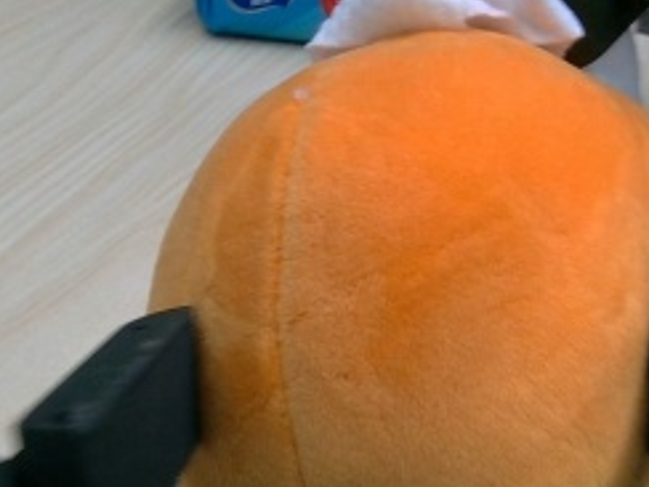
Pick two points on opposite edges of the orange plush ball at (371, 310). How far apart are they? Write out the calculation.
Physical size ≈ 7.9 cm
Endpoints: (165, 241), (643, 403)
Apparent size = √((643 − 165)² + (403 − 241)²) = 505 px
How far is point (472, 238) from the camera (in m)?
0.08
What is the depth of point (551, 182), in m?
0.08
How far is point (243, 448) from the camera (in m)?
0.08
